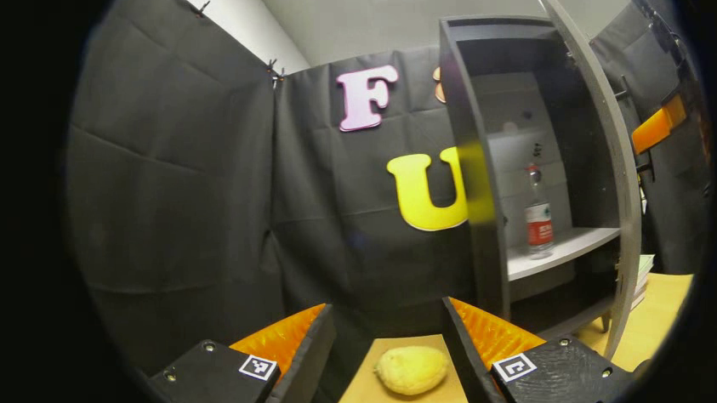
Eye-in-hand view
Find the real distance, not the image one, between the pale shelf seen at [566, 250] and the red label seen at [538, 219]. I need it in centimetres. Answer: About 11.9 centimetres
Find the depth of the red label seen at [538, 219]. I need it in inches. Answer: About 20.8 inches
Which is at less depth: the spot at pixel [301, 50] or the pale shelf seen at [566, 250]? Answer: The pale shelf seen at [566, 250]
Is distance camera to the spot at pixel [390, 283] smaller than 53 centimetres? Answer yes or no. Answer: No
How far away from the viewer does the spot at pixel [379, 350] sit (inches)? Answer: About 34.4 inches
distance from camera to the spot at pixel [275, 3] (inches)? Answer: About 82.6 inches
